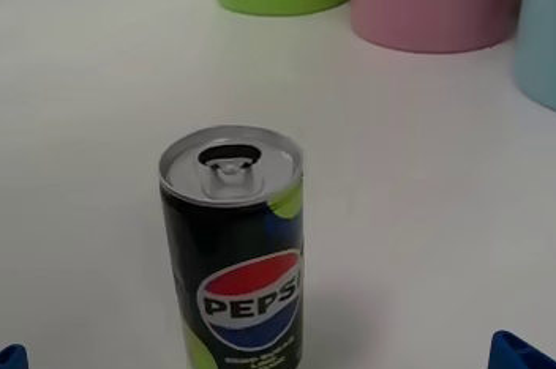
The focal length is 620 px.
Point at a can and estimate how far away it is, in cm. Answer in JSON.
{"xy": [236, 259], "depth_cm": 21.7}
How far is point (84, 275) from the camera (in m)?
0.327
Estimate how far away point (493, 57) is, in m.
0.538
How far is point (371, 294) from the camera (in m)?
0.306
